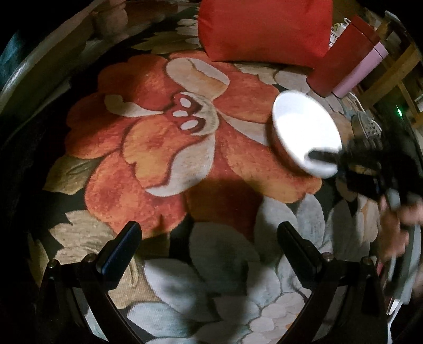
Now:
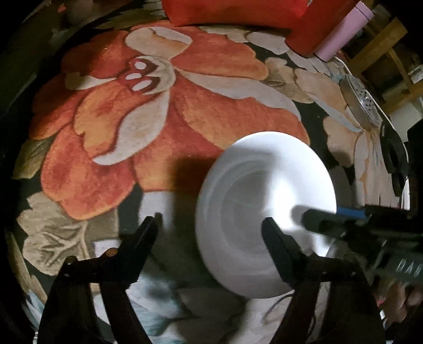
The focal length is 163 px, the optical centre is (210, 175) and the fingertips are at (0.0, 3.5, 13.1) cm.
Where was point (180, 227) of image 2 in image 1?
[220, 250]
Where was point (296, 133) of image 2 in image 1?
[312, 178]
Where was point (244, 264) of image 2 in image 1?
[270, 277]
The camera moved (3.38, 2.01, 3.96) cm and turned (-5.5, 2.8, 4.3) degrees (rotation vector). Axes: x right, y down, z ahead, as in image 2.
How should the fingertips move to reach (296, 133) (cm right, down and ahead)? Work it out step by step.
Same point in image 1: (312, 178)
Lens distortion: too large to triangulate
Depth ≈ 17.3 cm
Right of the camera ≈ 10.3 cm
Down from the camera ≈ -5.1 cm
Offset = (right, down, depth) - fingertips = (10.3, -5.1, 17.3) - (0.0, 3.5, 13.1) = (10.3, -8.6, 4.2) cm
If I closed now, would that point be between the fingertips? no
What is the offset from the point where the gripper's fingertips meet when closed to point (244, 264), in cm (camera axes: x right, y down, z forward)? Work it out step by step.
Same point in image 1: (270, 277)
Lens distortion: too large to triangulate
Depth ≈ 11.5 cm
Right of the camera ≈ 2.7 cm
Down from the camera ≈ 7.1 cm
Offset = (right, down, depth) - fingertips = (2.7, 7.1, 11.5) - (0.0, 3.5, 13.1) = (2.7, 3.6, -1.6) cm
If I closed now, would that point be between the fingertips? no
